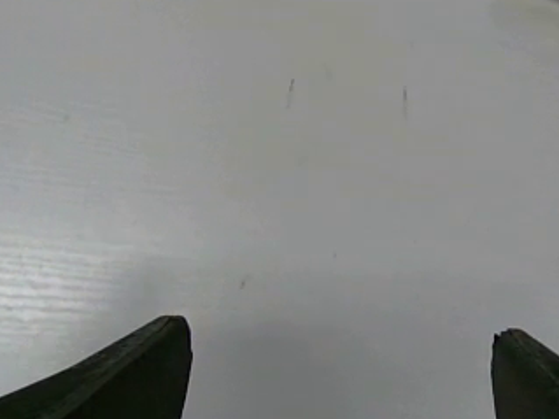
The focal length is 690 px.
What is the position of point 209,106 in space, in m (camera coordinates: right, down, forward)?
(-0.034, -0.052, 0.360)

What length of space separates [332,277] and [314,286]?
1.0 centimetres

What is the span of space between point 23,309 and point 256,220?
117mm

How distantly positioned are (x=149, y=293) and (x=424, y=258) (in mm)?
146

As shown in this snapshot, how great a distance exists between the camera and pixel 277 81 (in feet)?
1.212

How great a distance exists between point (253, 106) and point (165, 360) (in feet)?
0.794

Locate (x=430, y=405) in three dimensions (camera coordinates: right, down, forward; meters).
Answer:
(0.081, 0.106, 0.360)

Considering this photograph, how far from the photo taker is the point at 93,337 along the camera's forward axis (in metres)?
0.333

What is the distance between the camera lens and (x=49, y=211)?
0.338 meters

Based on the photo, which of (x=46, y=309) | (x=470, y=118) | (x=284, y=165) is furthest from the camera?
(x=470, y=118)

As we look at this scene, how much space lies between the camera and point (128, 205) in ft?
1.132

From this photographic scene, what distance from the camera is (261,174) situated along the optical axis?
360mm

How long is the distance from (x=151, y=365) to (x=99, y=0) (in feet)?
0.886

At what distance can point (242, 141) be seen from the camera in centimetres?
36.1

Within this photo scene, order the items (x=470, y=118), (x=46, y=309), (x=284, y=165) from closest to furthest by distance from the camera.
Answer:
(x=46, y=309)
(x=284, y=165)
(x=470, y=118)

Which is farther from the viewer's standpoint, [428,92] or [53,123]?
[428,92]

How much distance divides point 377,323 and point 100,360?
0.257m

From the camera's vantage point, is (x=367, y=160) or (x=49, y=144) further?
(x=367, y=160)

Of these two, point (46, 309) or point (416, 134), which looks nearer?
point (46, 309)

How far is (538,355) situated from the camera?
0.116 metres

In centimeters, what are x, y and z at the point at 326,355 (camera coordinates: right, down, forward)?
(2.5, 7.6, 35.3)

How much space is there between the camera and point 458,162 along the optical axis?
38.4 centimetres

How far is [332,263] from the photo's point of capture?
36.1 cm
